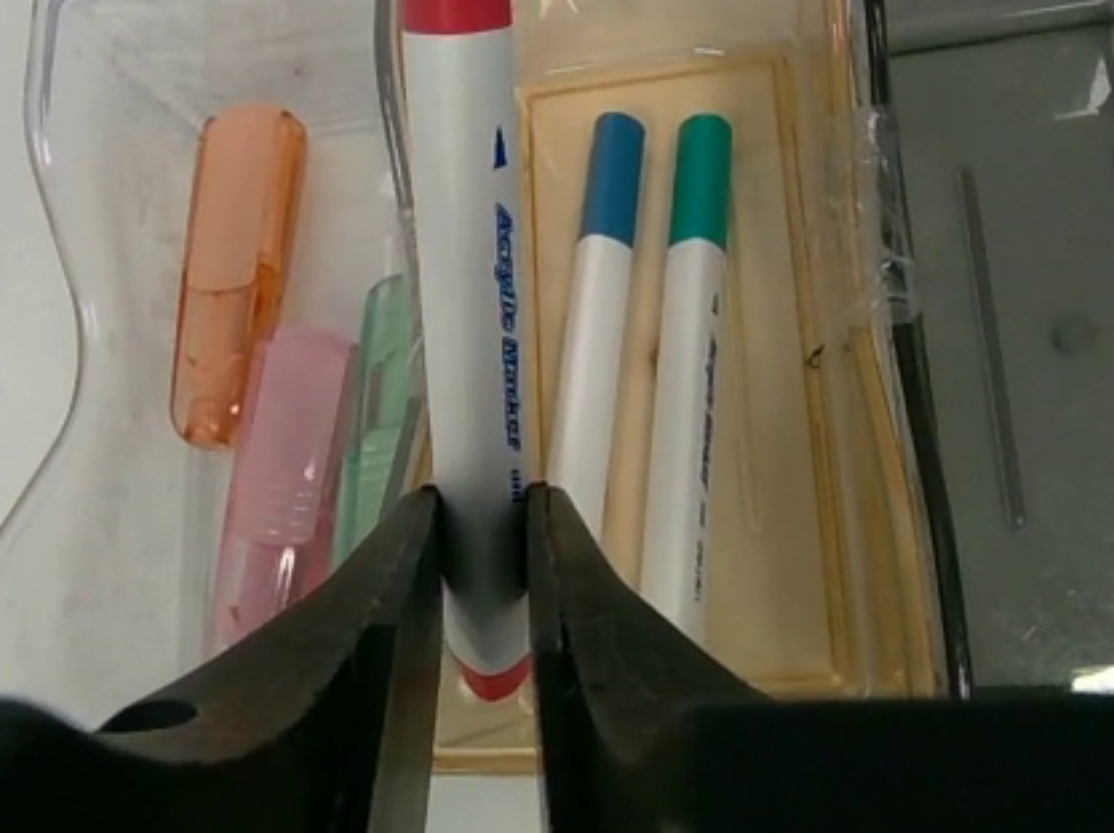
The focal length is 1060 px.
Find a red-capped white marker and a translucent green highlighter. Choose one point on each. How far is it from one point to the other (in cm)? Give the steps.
Red-capped white marker: pixel (468, 252), depth ≈ 12.5 cm
Translucent green highlighter: pixel (386, 420), depth ≈ 22.4 cm
Difference across the image ≈ 3.3 cm
Depth difference = 22.4 − 12.5 = 9.9 cm
Straight-line distance = √(difference across the image² + depth difference²) = √(3.3² + 9.9²) = 10.4 cm
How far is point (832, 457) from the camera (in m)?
0.215
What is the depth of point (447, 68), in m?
0.118
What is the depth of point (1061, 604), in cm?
19.8
